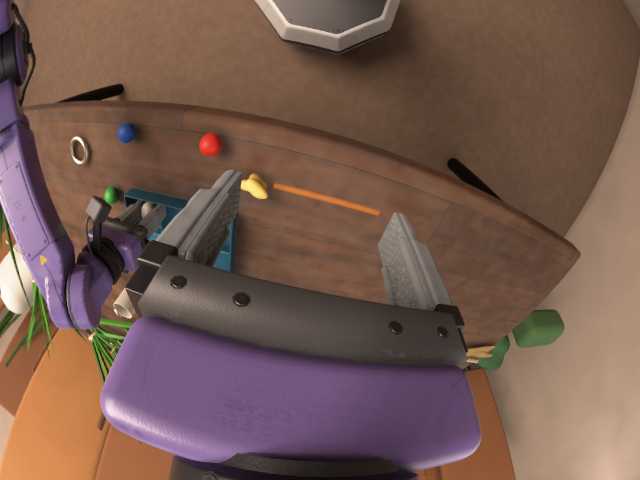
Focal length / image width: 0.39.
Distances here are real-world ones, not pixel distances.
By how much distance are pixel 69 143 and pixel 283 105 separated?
0.871 metres

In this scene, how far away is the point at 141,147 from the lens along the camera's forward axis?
320mm

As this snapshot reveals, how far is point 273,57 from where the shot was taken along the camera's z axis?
848 millimetres

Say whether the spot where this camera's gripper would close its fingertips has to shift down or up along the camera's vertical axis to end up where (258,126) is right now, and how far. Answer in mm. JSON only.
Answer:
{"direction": "up", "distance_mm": 138}

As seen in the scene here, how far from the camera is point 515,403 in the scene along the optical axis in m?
1.316

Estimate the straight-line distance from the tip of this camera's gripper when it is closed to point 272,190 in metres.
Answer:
0.236

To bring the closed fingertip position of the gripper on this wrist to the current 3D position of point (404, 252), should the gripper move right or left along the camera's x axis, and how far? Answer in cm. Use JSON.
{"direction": "right", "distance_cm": 4.6}

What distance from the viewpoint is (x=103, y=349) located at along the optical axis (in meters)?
0.683

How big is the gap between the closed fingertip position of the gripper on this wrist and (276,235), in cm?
28.0

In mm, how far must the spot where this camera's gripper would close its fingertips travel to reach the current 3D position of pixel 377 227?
272

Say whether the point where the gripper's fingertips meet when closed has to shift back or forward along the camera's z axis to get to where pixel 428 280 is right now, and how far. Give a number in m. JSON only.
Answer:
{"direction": "back", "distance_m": 0.049}

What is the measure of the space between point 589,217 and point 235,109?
2497mm

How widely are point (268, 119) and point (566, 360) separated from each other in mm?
2288

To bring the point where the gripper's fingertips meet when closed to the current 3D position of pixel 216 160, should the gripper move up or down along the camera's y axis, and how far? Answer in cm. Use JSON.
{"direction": "up", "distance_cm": 10.2}

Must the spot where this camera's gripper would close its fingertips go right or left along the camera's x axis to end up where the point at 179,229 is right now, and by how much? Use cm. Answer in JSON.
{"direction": "left", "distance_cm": 5.1}

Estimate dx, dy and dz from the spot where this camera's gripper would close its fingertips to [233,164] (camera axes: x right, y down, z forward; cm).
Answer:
(-12.6, -9.4, 19.3)

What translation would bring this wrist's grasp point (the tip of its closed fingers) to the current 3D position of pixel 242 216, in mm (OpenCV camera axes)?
(-127, -21, 248)

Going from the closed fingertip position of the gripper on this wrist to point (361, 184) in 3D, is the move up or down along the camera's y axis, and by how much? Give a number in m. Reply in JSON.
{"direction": "up", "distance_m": 0.064}

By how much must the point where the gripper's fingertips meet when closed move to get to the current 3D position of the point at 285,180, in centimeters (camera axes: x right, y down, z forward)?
(-4.8, -7.0, 20.8)

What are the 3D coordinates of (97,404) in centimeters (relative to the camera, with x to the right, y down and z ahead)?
(-114.9, 84.9, 70.4)
